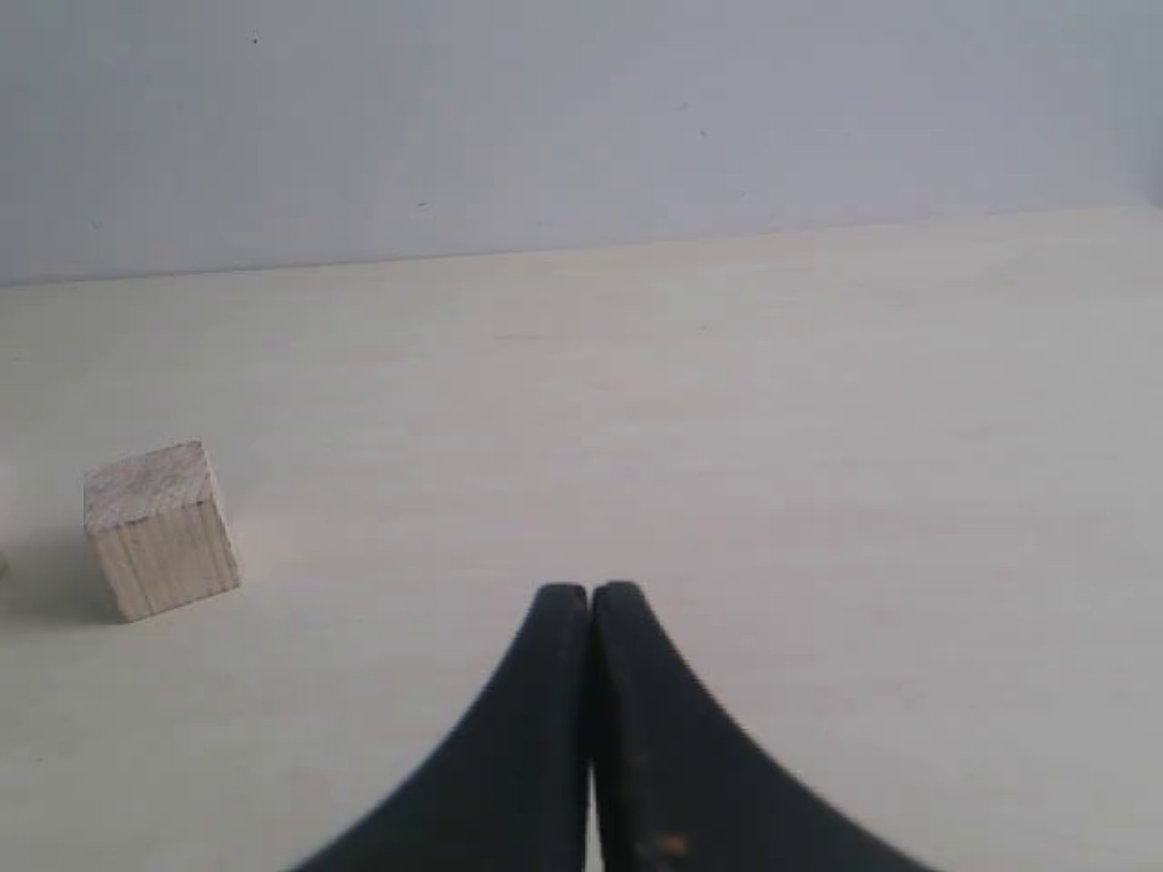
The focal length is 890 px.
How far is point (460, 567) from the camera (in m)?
0.400
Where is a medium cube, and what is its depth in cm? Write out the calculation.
Pixel: (162, 527)
Edge pixels: (134, 456), (181, 605)
Apparent size = sqrt((181 - 134)^2 + (605 - 456)^2) = 156 px
True size ≈ 6.9 cm
Depth = focal length * true size / apparent size = 890 * 6.9 / 156 = 39.4 cm
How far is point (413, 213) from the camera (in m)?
0.680
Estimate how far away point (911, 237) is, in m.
0.680
